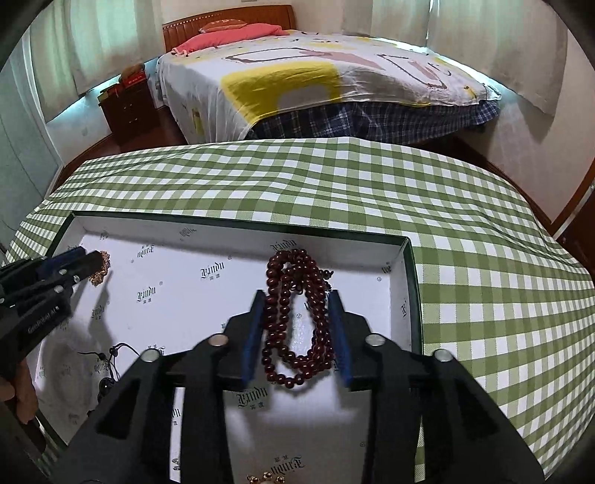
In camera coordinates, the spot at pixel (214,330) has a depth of 13.1 centimeters.
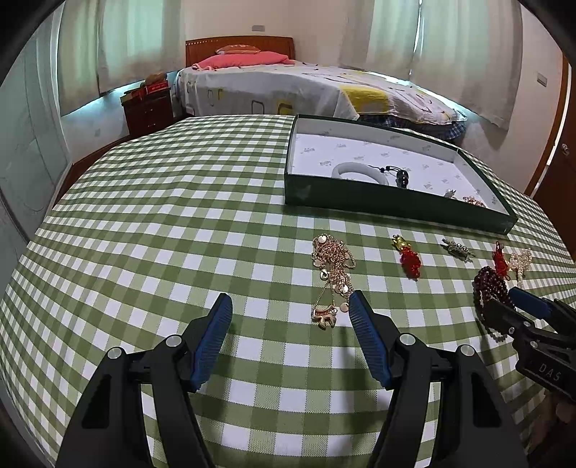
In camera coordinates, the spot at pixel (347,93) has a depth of 48.1 centimeters.
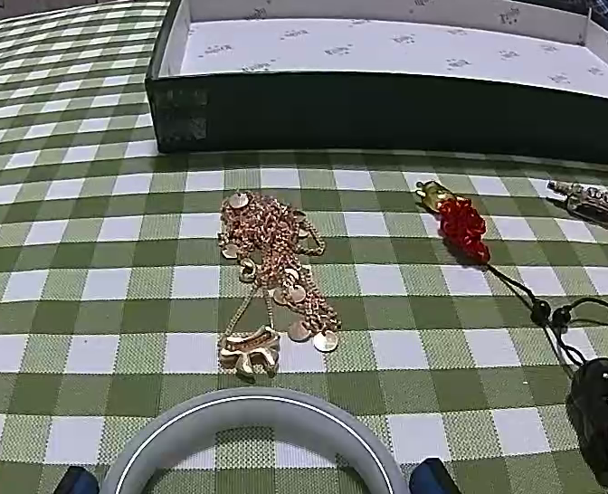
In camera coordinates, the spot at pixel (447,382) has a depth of 14.4 centimeters.
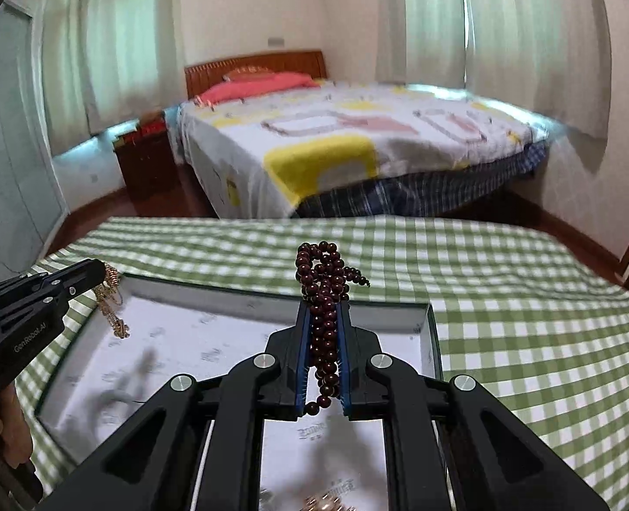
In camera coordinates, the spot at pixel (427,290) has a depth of 24.5 centimeters.
